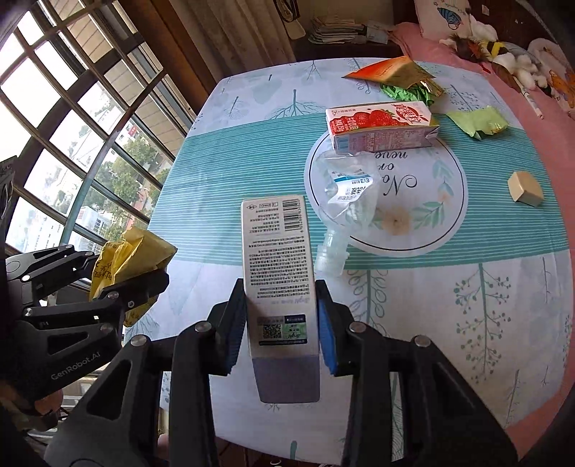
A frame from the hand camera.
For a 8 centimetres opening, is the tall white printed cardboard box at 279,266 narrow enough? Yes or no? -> Yes
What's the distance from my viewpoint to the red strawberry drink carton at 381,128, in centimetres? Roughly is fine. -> About 21 centimetres.
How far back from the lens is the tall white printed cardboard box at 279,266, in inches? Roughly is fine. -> Somewhere near 4 inches.
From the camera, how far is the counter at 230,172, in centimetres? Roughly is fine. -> 29 centimetres or so.
